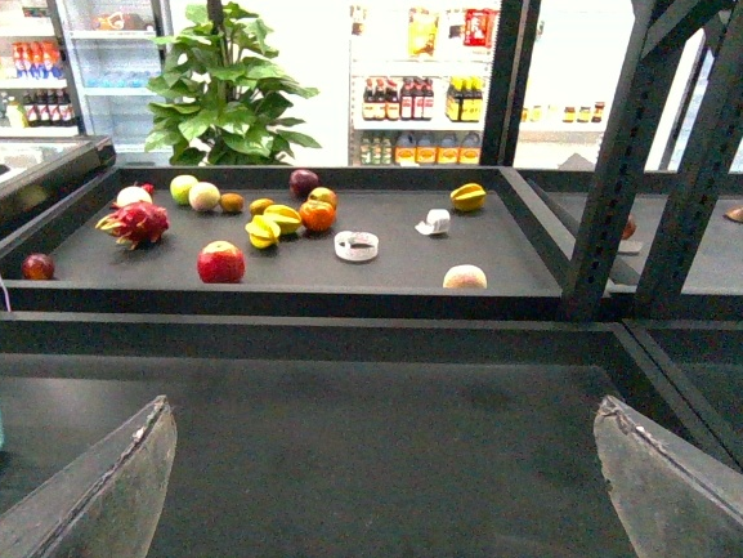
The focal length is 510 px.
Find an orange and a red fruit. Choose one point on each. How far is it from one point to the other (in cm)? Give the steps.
Orange: pixel (318, 215), depth: about 123.1 cm
Red fruit: pixel (141, 222), depth: about 116.3 cm
Offset across the image: about 40.3 cm
Depth offset = 123.1 - 116.3 = 6.8 cm
Total distance = sqrt(offset across the image^2 + depth offset^2) = sqrt(40.3^2 + 6.8^2) = 40.9 cm
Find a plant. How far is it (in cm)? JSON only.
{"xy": [235, 119], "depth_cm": 214.9}
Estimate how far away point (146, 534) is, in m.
0.089
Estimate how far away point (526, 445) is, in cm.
67.2
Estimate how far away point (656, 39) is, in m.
0.589
